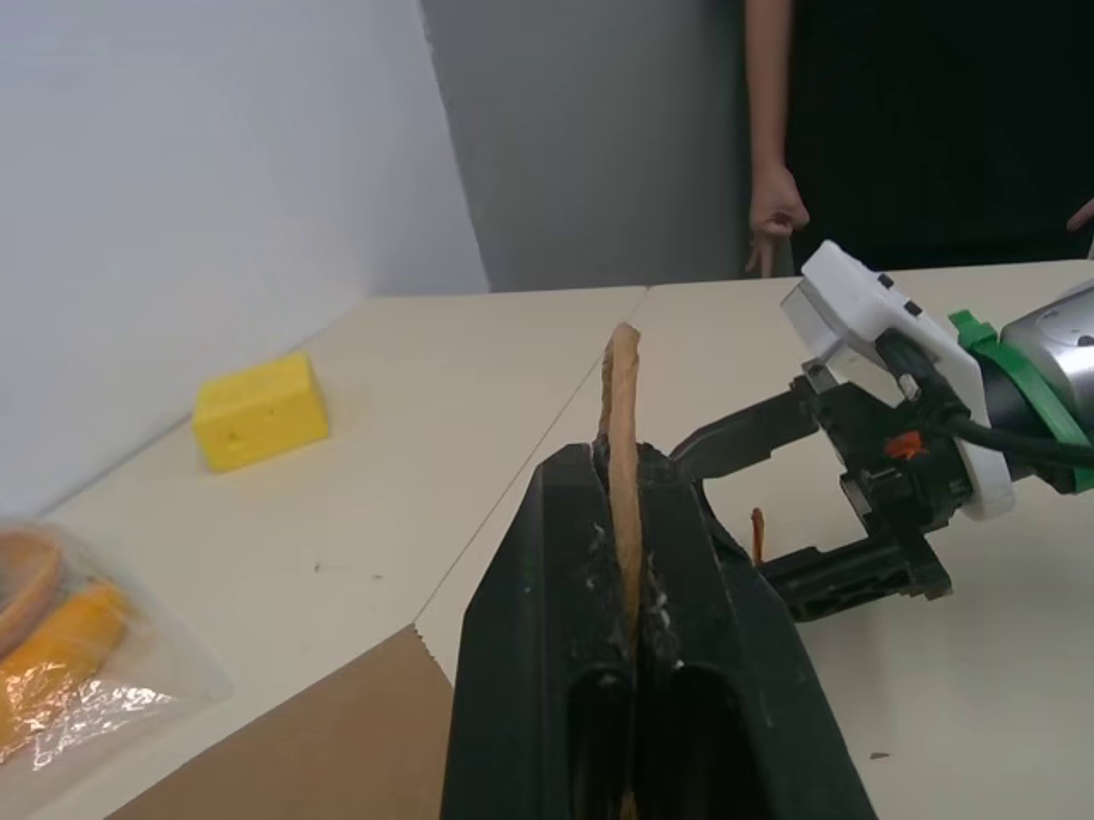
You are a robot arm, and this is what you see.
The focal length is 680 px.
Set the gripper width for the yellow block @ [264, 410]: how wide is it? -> around 10.1 cm
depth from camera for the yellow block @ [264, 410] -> around 54.4 cm
